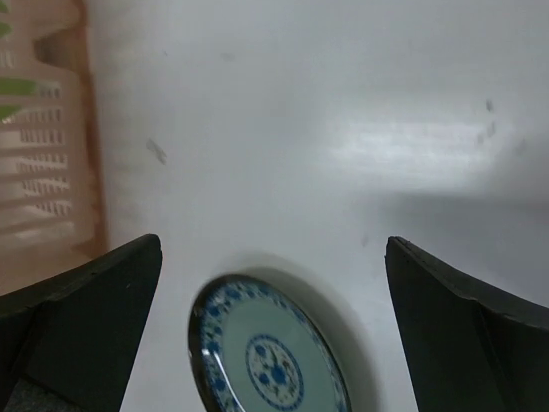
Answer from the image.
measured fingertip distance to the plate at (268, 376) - 16.3 cm
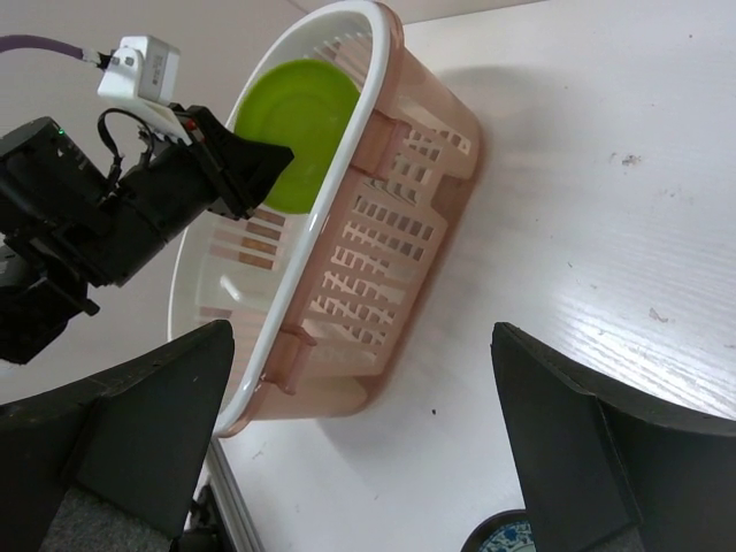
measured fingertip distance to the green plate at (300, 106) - 35.3 cm
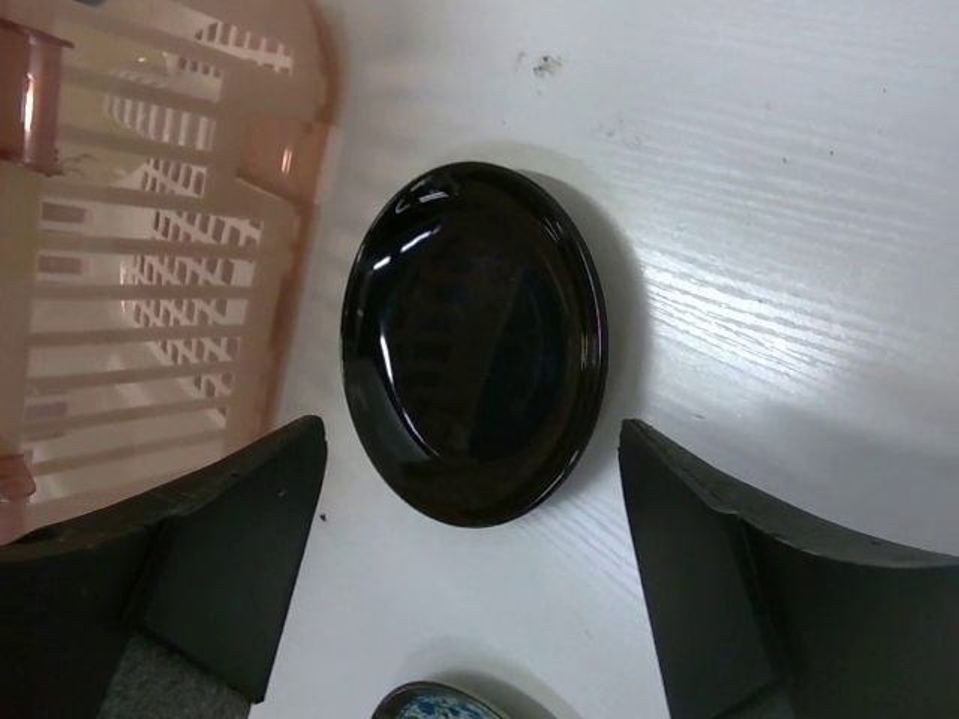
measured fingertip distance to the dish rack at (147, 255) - 20.5 cm
